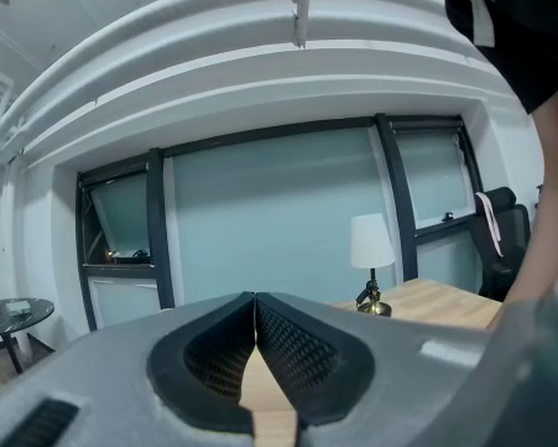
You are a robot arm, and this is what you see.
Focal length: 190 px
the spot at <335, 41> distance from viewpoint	73.6cm
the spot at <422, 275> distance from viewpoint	125.5cm
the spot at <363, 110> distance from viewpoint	110.0cm
